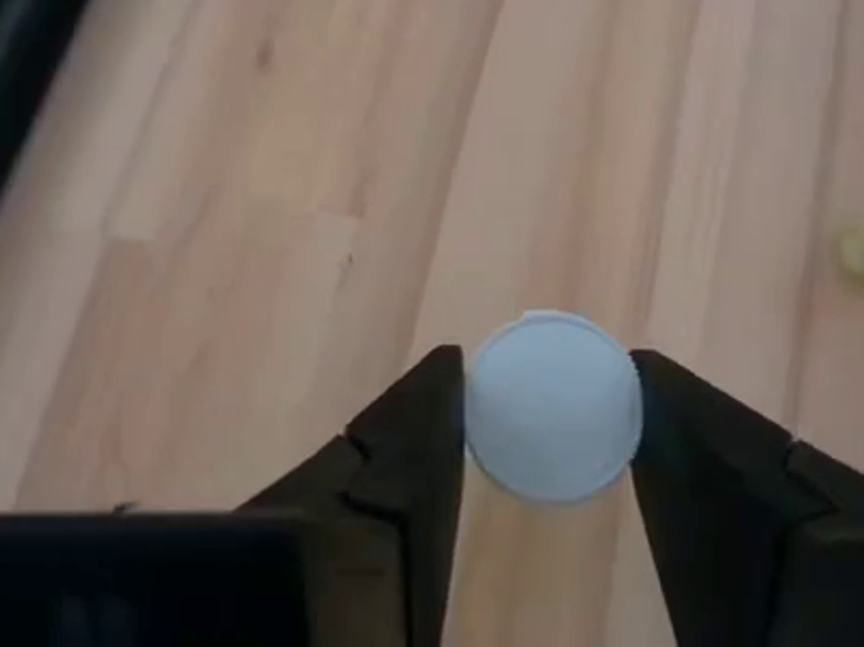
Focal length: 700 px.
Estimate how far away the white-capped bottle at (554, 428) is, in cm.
9.5
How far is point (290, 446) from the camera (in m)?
0.166
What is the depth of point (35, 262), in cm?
18.8
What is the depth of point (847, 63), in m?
0.181
